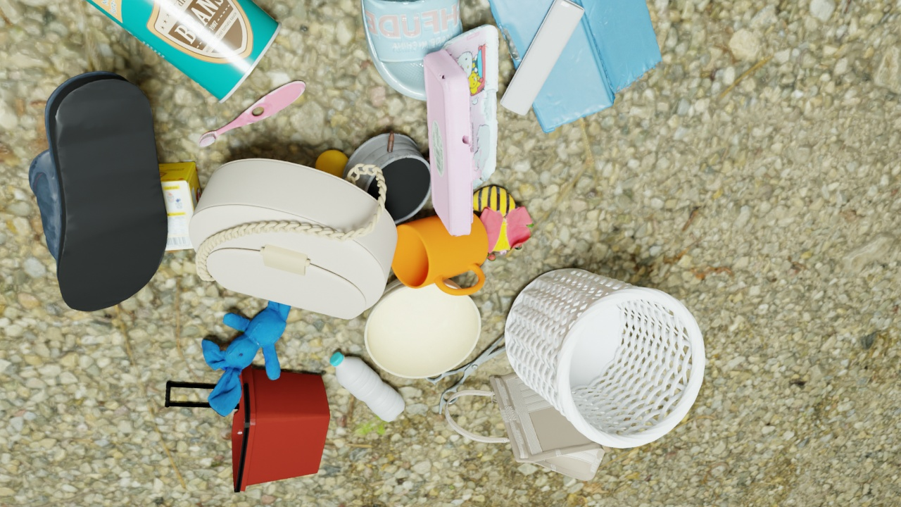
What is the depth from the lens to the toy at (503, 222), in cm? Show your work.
Opposite edges: (493, 184), (513, 249)
True size across the view ≈ 8.6 cm
Size in pixels = √((513 - 493)² + (249 - 184)²) = 68 px
Focal length ≈ 650 px
Depth = focal length × true size / size in pixels = 650 × 8.6 / 68 = 82.2 cm
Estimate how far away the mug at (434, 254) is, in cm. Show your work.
Opposite edges: (394, 253), (487, 253)
True size across the view ≈ 11.2 cm
Size in pixels = 487 - 394 = 93 px
Depth = focal length × true size / size in pixels = 650 × 11.2 / 93 = 78.3 cm
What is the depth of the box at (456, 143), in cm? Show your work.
Opposite edges: (460, 34), (460, 235)
True size across the view ≈ 21.7 cm
Size in pixels = 235 - 34 = 201 px
Depth = focal length × true size / size in pixels = 650 × 21.7 / 201 = 70.2 cm
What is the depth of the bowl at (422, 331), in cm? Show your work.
Opposite edges: (363, 332), (480, 332)
True size across the view ≈ 15.4 cm
Size in pixels = 480 - 363 = 117 px
Depth = focal length × true size / size in pixels = 650 × 15.4 / 117 = 85.6 cm
